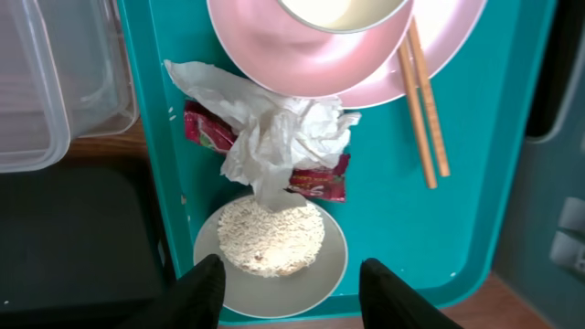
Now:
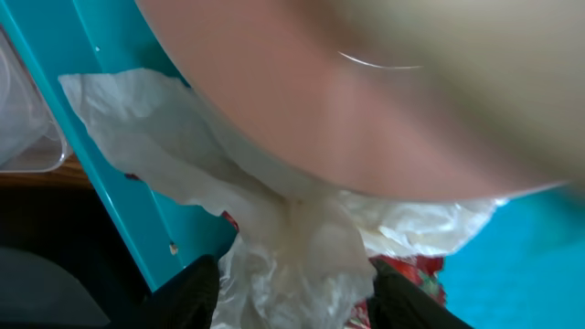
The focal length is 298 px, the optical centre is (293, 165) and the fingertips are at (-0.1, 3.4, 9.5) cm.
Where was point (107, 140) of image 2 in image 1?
[181, 87]
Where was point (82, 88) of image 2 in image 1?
[171, 66]
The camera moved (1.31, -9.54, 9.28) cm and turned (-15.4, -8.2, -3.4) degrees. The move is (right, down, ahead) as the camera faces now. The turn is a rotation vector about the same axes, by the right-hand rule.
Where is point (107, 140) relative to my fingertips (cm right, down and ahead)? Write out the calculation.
Same point in image 1: (181, 87)
Lens distortion: small
With the camera's turn undone = (181, 87) rotated by (15.4, 8.2, 3.4) degrees = (225, -8)
Shift in y = -8 - 140 = -148 px
Pixels from centre = -8 - 165 = -173 px
Depth = (focal length · move down - pixels from centre · move ahead) / shift = (298 · (-9.54) - (-173) · 9.28) / (-148) = (-2842.92 - (-1605.44)) / (-148) = -1237.48 / (-148) = 8.4 cm
Right of the camera = (x - centre x) · depth / focal length = (107 - 293) · 8.4 / 298 = -5.2 cm
Down from the camera = (y - centre y) · depth / focal length = (140 - 165) · 8.4 / 298 = -0.7 cm
From the fingertips = (right, down, depth) - fingertips = (-5.2, -0.7, 8.4) - (-0.1, 3.4, 9.5) = (-5.1, -4.1, -1.1) cm
Is that point where the fingertips would close? no
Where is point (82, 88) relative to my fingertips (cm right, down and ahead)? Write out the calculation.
Same point in image 1: (171, 66)
Lens distortion: small
With the camera's turn undone = (171, 66) rotated by (15.4, 8.2, 3.4) degrees = (214, -33)
Shift in x = 214 - 82 = 132 px
Pixels from centre = 214 - 293 = -79 px
Depth = (focal length · move right - pixels from centre · move ahead) / shift = (298 · 1.31 - (-79) · 9.28) / 132 = (390.38 - (-733.12)) / 132 = 1123.5 / 132 = 8.5 cm
Right of the camera = (x - centre x) · depth / focal length = (82 - 293) · 8.5 / 298 = -6.0 cm
Down from the camera = (y - centre y) · depth / focal length = (88 - 165) · 8.5 / 298 = -2.2 cm
From the fingertips = (right, down, depth) - fingertips = (-6.0, -2.2, 8.5) - (-0.1, 3.4, 9.5) = (-5.9, -5.6, -1.0) cm
Is that point where the fingertips would close? no
